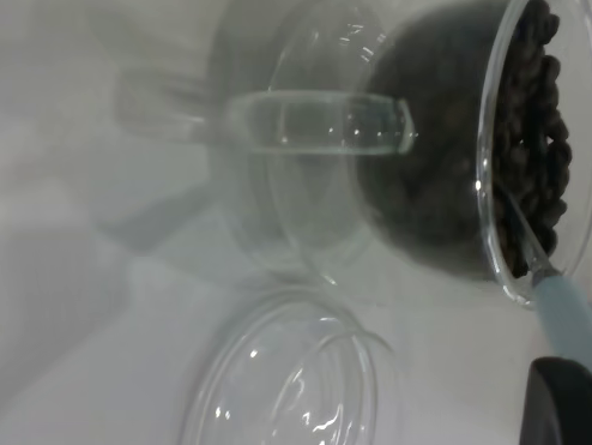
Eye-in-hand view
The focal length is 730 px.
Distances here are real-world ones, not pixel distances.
the spot at pixel [388, 414] to the spot at pixel [29, 318] straight line: 166 mm
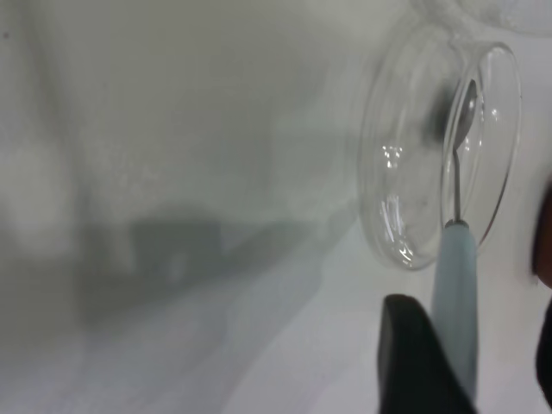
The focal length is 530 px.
the spot at pixel [125, 376] to the spot at pixel [202, 228] straight line: 35 mm
